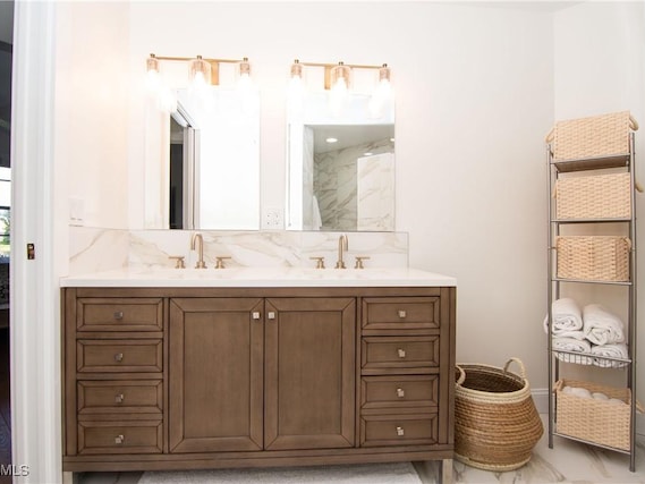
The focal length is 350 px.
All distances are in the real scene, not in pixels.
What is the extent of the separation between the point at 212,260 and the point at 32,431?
1001 millimetres

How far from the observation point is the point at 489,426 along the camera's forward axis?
4.98 feet

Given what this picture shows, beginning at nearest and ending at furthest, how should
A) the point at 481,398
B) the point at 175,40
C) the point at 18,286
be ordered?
the point at 18,286, the point at 481,398, the point at 175,40

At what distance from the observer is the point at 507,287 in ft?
6.81

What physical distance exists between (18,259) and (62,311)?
0.78 ft

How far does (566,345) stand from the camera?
1.68 m

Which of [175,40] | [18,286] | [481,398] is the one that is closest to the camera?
[18,286]

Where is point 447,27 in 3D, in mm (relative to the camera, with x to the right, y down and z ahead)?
(725, -1250, 2047)

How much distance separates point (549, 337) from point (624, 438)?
50 centimetres

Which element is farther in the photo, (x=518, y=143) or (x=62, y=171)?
(x=518, y=143)

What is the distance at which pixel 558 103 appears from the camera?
6.84 feet

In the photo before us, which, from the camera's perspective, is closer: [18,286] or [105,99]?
[18,286]

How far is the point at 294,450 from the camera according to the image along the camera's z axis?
1.38 m

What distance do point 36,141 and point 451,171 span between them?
196 cm

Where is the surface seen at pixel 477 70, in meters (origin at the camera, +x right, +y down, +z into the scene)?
(0.91, -1.00, 2.06)

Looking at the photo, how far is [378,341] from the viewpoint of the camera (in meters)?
1.40

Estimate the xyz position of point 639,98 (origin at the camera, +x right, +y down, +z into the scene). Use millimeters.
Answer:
(1683, -764, 1892)

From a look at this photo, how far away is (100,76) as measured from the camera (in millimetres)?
1599

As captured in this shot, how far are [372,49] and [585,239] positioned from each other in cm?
149

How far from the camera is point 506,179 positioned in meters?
2.07

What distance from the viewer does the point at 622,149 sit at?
161 cm

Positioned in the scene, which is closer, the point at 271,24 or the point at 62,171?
the point at 62,171

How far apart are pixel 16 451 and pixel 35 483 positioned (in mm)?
140
